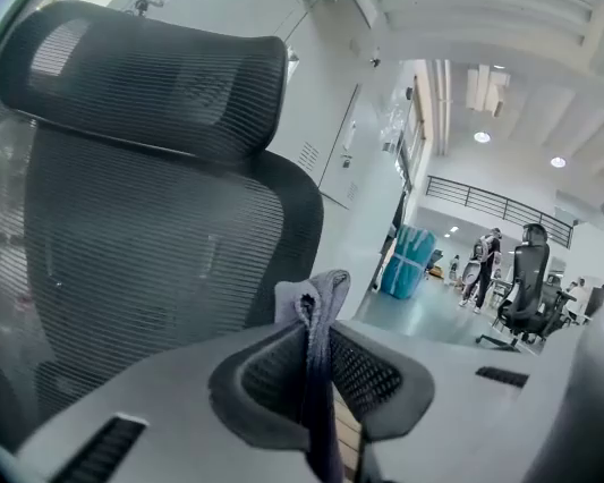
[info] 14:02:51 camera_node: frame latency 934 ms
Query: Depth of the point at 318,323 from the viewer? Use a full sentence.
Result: From where the picture was taken, the point at 318,323 is about 4 inches away.
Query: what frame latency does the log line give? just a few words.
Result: 934 ms
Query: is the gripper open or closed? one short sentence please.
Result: it's mostly closed, pinching some fabric between its jaws.
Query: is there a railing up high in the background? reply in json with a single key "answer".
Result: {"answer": "yes"}
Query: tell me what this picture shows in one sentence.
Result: a gripper with dark textured jaws holds a greyish-purple piece of fabric in front of a black mesh office chair, with a bright, high-ceilinged room behind.
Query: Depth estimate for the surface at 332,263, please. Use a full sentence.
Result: The distance between the lens and the surface at 332,263 is 31 inches.
